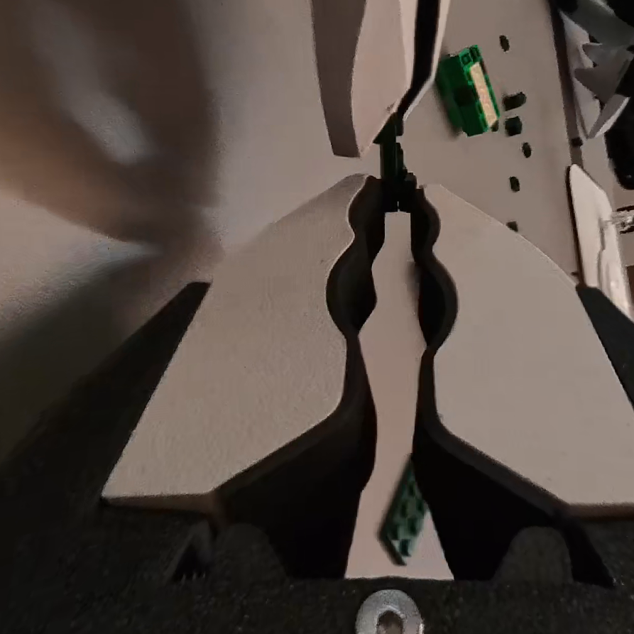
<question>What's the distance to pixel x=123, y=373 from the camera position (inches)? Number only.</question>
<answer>3</answer>
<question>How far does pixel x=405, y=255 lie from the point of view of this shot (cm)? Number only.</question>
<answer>23</answer>
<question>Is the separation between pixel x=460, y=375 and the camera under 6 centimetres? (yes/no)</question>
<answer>no</answer>
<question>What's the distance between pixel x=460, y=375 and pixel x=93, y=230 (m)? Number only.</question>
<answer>0.08</answer>
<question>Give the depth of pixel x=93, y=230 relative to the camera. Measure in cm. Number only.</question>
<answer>13</answer>
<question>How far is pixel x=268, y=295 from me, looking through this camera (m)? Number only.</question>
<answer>0.09</answer>
